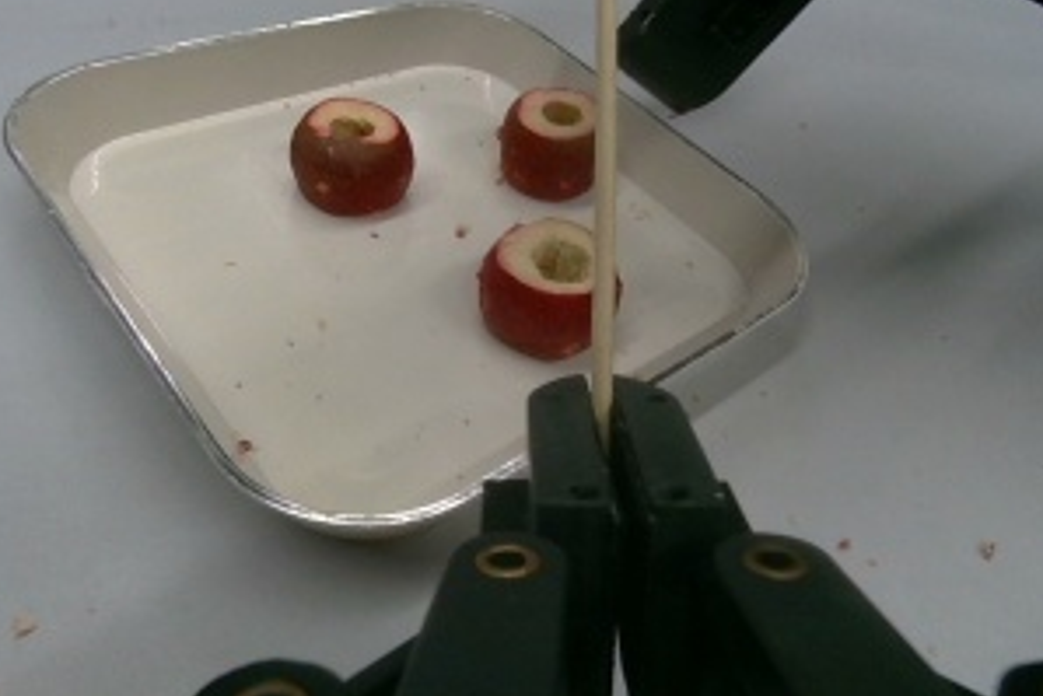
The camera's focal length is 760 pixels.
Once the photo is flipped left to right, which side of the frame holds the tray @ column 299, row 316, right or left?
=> right
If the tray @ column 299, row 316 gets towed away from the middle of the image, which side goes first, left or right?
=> left
